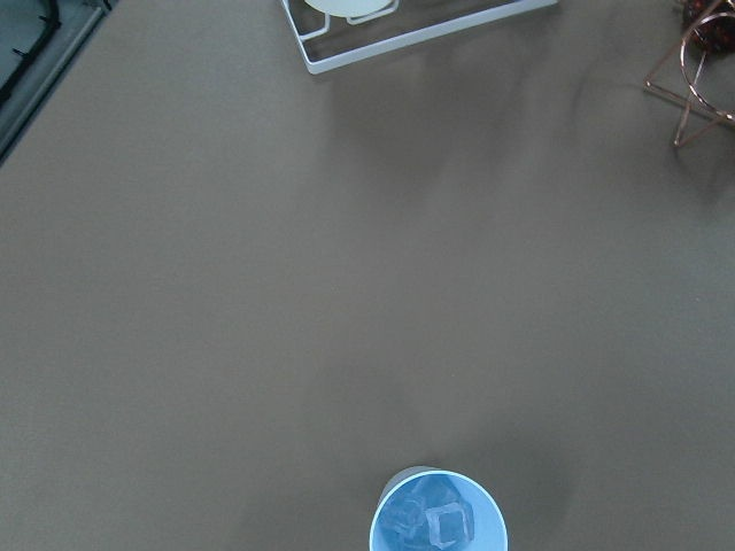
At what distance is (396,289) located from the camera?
1.327ft

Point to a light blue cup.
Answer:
(438, 512)

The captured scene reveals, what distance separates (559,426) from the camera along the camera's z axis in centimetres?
39.1

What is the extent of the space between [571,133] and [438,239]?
14.4 centimetres

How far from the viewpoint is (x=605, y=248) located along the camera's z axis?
419 millimetres

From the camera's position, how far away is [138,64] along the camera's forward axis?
1.405 ft

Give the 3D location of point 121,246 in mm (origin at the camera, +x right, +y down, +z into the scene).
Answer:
(-185, -24, 400)

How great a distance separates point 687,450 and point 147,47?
0.520m

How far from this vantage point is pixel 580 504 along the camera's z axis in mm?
381

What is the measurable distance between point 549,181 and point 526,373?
0.153 meters

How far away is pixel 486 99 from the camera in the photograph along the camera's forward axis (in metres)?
0.438

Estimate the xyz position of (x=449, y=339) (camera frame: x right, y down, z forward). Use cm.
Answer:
(6.1, 4.5, 39.9)

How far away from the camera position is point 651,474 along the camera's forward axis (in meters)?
0.387

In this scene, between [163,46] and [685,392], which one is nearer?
[685,392]

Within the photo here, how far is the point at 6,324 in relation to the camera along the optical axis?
15.17 inches

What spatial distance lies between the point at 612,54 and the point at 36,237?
19.09 inches

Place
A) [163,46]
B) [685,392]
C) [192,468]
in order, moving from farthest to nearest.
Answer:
[163,46], [685,392], [192,468]

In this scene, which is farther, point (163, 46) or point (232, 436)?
point (163, 46)
